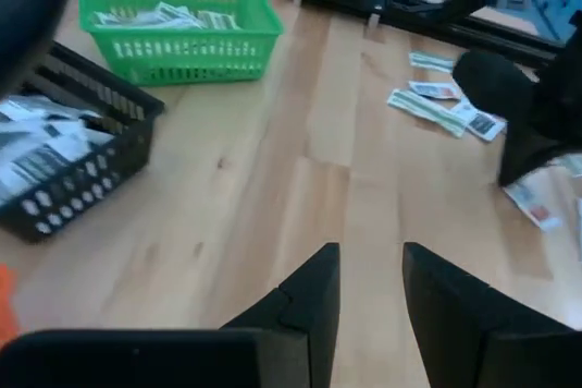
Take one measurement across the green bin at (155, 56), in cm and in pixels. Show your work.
Real size ≈ 13.9 cm
Edges: (96, 42), (274, 42)
Apparent size = 274 - 96 = 178 px
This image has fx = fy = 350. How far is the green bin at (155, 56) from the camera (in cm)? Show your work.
Distance = focal length · real size / apparent size = 350 · 13.9 / 178 = 27.3 cm
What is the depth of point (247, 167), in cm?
28.3
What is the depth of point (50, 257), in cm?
20.5
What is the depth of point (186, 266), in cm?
22.1
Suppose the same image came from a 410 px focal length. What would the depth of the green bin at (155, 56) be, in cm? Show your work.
Distance = focal length · real size / apparent size = 410 · 13.9 / 178 = 32.0 cm
